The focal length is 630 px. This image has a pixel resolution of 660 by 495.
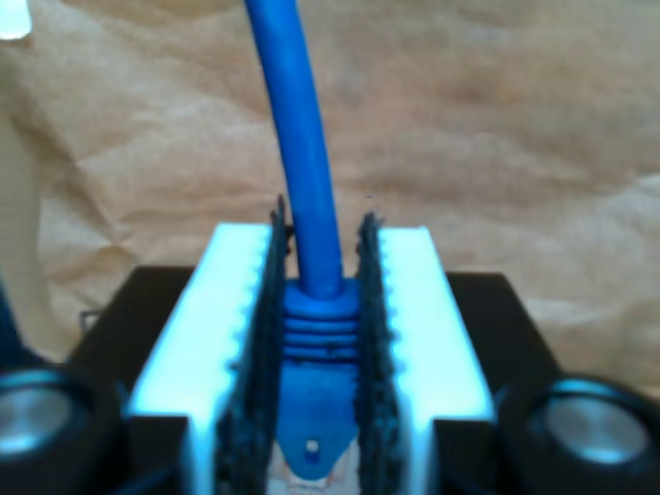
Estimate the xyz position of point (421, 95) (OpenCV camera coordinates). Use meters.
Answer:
(0.037, -0.066, 0.278)

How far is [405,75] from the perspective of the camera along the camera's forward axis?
0.27 m

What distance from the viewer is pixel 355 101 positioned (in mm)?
282

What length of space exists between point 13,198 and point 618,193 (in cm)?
27.7

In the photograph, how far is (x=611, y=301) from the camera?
0.33 meters

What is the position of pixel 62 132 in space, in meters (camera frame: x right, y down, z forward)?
(-0.117, -0.048, 0.269)

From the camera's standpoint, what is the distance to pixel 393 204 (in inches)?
12.38

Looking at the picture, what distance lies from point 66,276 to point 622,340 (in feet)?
0.95

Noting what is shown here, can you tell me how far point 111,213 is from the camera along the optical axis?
27.5 cm

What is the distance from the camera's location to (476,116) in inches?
11.12

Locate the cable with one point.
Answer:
(301, 144)

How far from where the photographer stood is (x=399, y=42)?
0.26 meters

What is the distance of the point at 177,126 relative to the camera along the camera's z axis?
0.896 ft

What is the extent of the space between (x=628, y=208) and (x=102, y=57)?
24.9 centimetres

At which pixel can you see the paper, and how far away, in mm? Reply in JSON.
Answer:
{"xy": [516, 135], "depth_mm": 287}

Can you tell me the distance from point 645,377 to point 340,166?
22.3cm
